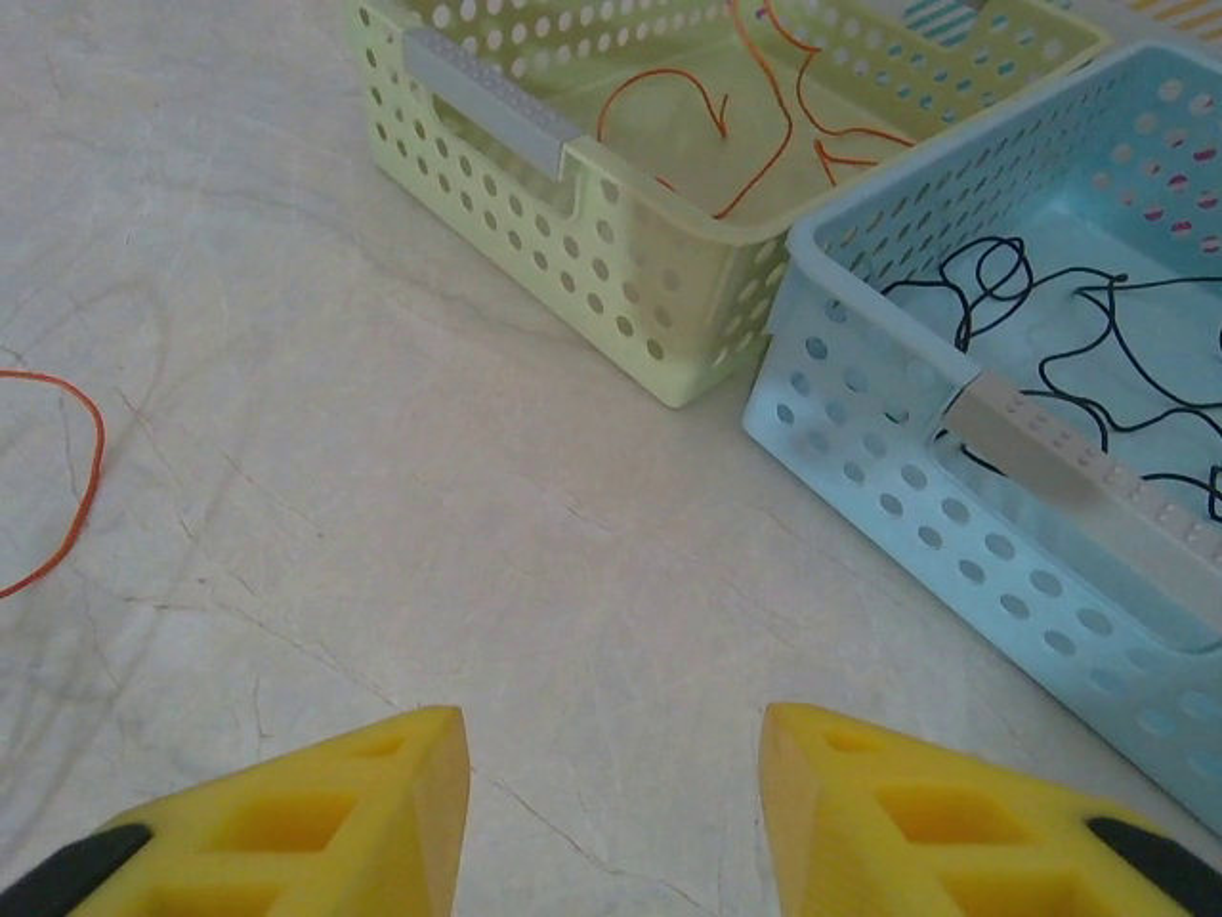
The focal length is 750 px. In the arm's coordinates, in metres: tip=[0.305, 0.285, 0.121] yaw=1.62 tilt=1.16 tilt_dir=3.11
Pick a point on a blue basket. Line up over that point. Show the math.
Blue basket: at (1079, 564)
Spot straight below the gripper: (537, 900)
Offset right in the image ≈ 0.131 m
Offset up in the image ≈ 0.069 m
Image right, in the arm's axes = (cos(yaw), sin(yaw)) = (cos(1.62), sin(1.62)) = (-0.049, 0.999)
Image up, in the arm's axes = (-sin(yaw), cos(yaw)) = (-0.999, -0.049)
Move = offset right × image right + offset up × image up = 0.131 × (-0.049, 0.999) + 0.069 × (-0.999, -0.049) = (-0.075, 0.127) m
New position = tip + move = (0.305, 0.285) + (-0.075, 0.127) = (0.230, 0.412) m
Distance to move = √((-0.075)² + 0.127²) = 0.147 m
Lined up before the move (within 0.02 m)? 0.147 ≥ 0.02, so no
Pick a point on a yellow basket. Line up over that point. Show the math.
Yellow basket: at (485, 90)
Spot straight below the gripper: (537, 900)
Offset right in the image ≈ -0.035 m
Offset up in the image ≈ 0.204 m
Image right, in the arm's axes = (cos(yaw), sin(yaw)) = (cos(1.62), sin(1.62)) = (-0.049, 0.999)
Image up, in the arm's axes = (-sin(yaw), cos(yaw)) = (-0.999, -0.049)
Move = offset right × image right + offset up × image up = -0.035 × (-0.049, 0.999) + 0.204 × (-0.999, -0.049) = (-0.202, -0.045) m
New position = tip + move = (0.305, 0.285) + (-0.202, -0.045) = (0.103, 0.240) m
Distance to move = √((-0.202)² + (-0.045)²) = 0.207 m
Lined up before the move (within 0.02 m)? 0.207 ≥ 0.02, so no
